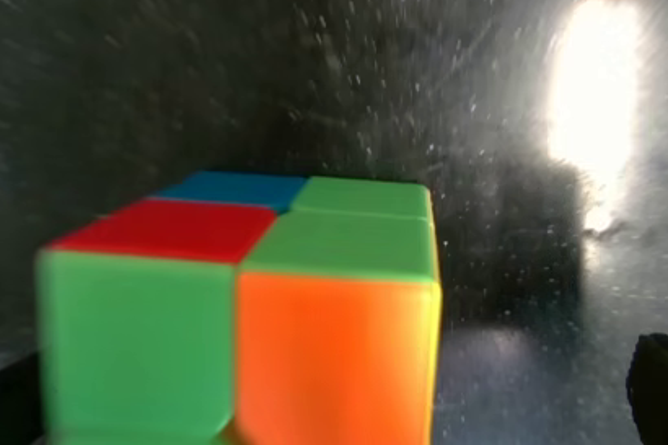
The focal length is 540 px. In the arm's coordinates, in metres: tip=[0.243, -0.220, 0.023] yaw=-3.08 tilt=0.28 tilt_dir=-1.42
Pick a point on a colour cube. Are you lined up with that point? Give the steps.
Colour cube: at (253, 328)
Going straight down, the gripper lands at: (389, 333)
Offset right in the image ~ -0.017 m
Offset up in the image ~ 0.017 m
Image right, in the arm's axes = (cos(yaw), sin(yaw)) = (cos(-3.08), sin(-3.08)) = (-0.998, -0.062)
Image up, in the arm's axes = (-sin(yaw), cos(yaw)) = (0.062, -0.998)
Move = offset right * image right + offset up * image up = -0.017 * (-0.998, -0.062) + 0.017 * (0.062, -0.998) = (0.018, -0.016) m
New position = tip + move = (0.243, -0.220) + (0.018, -0.016) = (0.261, -0.236) m
Length of the move = sqrt(0.018**2 + (-0.016)**2) = 0.024 m
Lined up (within 0.02 m)? 0.024 >= 0.02, so no
